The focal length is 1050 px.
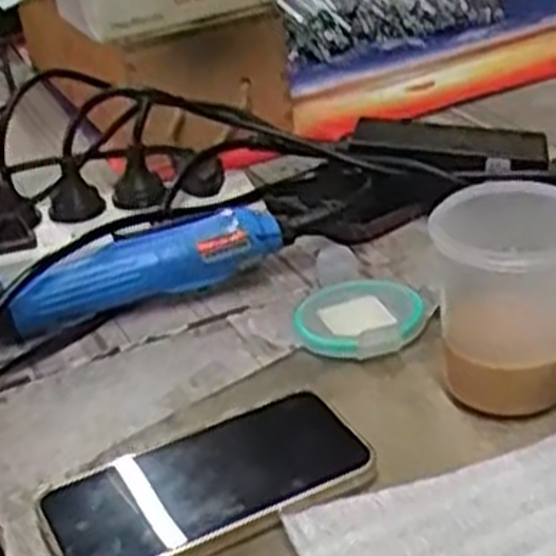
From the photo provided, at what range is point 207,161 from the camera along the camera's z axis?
654 mm

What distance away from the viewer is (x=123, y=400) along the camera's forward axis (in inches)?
21.53

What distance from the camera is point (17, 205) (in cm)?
61.4

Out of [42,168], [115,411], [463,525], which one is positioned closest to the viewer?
[463,525]

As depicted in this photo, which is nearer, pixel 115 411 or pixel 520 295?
pixel 520 295

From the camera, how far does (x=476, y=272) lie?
0.474m

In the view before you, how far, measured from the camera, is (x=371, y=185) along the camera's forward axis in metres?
0.642

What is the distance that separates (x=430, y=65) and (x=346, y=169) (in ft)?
0.923

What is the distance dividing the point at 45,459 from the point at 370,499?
16.4 centimetres

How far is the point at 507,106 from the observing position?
79.8 cm

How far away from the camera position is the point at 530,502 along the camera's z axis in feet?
1.459

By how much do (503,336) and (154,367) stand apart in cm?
19.1

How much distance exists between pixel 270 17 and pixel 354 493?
1.347ft

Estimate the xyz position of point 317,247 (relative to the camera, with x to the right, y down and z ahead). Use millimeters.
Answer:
(24, -19, 641)

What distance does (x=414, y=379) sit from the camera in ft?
1.756

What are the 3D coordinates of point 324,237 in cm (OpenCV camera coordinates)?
(2.9, -2.5, 64.3)

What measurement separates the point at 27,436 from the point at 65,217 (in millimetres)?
168

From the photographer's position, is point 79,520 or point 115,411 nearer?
point 79,520

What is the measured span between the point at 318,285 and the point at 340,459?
0.168m

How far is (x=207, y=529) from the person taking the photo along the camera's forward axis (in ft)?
1.482

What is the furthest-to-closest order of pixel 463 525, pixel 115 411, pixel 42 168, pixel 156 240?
pixel 42 168, pixel 156 240, pixel 115 411, pixel 463 525

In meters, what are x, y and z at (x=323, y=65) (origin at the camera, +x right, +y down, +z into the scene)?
(0.039, -0.182, 0.906)

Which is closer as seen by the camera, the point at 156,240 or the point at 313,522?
the point at 313,522
